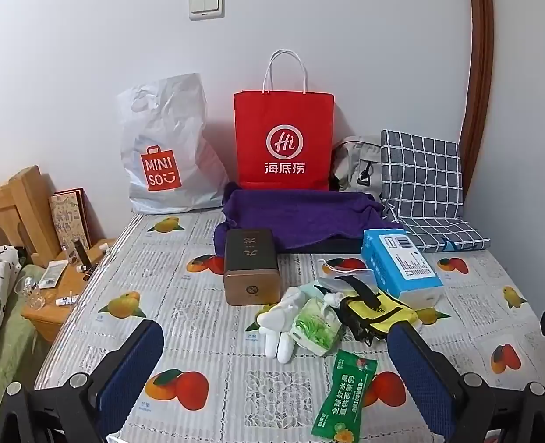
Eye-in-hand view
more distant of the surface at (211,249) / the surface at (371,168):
The surface at (371,168).
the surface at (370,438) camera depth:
21.0 cm.
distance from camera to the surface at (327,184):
67.0 cm.
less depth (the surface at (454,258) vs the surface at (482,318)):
The surface at (482,318).
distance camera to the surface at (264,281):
37.4 cm.
